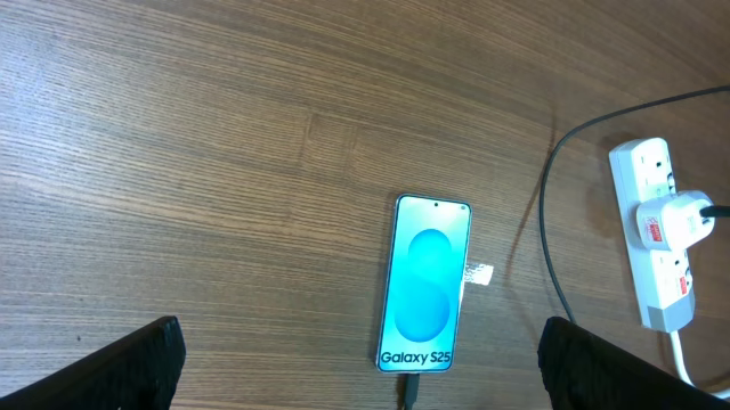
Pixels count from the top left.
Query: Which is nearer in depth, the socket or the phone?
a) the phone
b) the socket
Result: a
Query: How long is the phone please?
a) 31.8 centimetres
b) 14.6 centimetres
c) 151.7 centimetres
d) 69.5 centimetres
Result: b
